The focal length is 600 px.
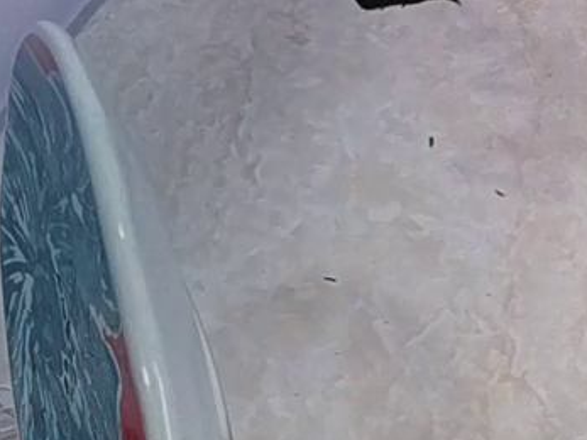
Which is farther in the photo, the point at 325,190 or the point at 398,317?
the point at 325,190

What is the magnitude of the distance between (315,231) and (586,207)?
0.648 ft

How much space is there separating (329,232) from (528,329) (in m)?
0.15

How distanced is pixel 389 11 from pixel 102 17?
298mm

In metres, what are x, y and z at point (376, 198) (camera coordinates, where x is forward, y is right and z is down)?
(0.429, 0.060, -0.015)

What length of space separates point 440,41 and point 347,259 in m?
0.21

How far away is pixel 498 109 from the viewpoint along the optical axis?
446mm

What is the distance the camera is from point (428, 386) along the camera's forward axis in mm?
361

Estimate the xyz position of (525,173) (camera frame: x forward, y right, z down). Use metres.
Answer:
(0.416, 0.170, -0.032)

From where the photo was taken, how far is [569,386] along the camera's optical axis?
0.34 m

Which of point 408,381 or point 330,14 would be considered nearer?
point 408,381

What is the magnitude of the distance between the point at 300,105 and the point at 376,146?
2.93 inches

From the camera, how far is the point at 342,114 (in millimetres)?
469

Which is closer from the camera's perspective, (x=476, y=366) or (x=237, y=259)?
(x=476, y=366)

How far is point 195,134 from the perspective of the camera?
48.5cm

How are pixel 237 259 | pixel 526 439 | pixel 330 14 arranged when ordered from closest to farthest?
pixel 526 439, pixel 237 259, pixel 330 14

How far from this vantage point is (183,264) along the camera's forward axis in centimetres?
43.0

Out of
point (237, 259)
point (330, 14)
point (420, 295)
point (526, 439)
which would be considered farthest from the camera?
point (330, 14)

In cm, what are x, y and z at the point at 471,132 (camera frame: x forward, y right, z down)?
(44.0, 13.6, -6.4)

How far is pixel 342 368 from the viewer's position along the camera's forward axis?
0.38 m

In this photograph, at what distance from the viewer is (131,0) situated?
587mm

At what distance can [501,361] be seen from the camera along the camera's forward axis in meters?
0.36

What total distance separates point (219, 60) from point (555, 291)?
1.118 feet
